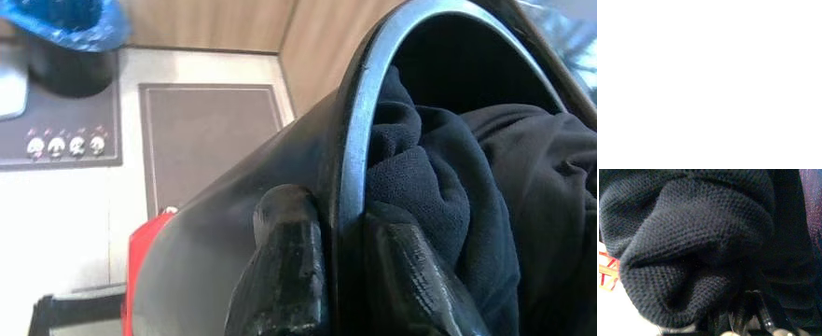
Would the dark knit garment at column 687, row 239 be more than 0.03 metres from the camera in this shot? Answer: Yes
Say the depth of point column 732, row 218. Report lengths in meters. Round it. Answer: 0.05 metres
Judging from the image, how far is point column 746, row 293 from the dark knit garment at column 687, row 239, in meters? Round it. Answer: 0.03 metres
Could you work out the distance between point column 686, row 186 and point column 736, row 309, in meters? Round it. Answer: 0.05 metres
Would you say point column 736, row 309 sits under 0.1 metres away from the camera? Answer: Yes
